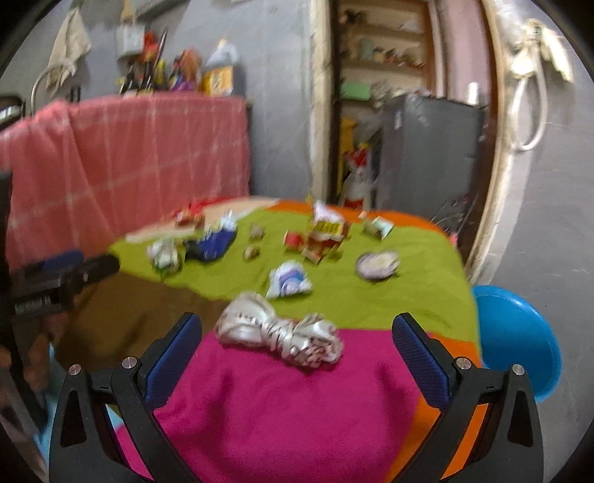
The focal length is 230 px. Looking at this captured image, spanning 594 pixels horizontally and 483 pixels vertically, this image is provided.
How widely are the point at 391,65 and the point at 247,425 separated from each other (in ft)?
7.222

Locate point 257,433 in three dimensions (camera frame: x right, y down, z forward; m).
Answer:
(-0.023, 0.113, 0.104)

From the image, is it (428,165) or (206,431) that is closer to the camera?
(206,431)

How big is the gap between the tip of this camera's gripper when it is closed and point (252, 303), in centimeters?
5.2

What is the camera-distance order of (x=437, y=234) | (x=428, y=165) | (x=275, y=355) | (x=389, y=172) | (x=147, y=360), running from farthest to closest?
(x=389, y=172)
(x=428, y=165)
(x=437, y=234)
(x=275, y=355)
(x=147, y=360)

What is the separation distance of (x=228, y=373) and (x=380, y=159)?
1618 millimetres

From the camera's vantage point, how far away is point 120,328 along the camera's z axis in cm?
16.1

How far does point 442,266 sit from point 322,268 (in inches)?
5.69

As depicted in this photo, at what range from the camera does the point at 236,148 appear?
0.607 metres

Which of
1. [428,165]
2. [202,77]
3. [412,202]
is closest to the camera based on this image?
[202,77]

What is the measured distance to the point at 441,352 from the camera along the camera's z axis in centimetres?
7.0

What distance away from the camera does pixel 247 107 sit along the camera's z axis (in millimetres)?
666

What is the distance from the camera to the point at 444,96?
121.6 centimetres

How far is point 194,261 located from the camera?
0.811ft

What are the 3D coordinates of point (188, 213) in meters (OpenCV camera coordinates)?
(-0.165, -0.054, 0.326)

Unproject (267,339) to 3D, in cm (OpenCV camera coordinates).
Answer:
(-1.9, 6.3, 14.8)

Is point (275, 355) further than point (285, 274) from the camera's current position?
No

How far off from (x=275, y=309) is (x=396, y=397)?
0.124m

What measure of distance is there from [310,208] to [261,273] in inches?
7.45

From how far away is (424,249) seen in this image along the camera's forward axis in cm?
26.0

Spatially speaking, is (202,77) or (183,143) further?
(202,77)

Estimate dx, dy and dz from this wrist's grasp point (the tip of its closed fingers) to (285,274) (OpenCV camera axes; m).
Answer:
(-0.010, -0.011, 0.084)

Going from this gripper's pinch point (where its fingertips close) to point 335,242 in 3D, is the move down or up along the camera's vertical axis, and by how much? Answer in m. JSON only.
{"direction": "up", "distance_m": 0.043}

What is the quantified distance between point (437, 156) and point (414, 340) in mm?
1146

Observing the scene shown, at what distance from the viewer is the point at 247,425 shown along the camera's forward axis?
0.356 feet

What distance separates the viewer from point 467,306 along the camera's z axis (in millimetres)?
171

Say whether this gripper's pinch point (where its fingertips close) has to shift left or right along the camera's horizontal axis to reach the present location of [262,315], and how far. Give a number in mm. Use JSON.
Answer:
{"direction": "left", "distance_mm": 25}
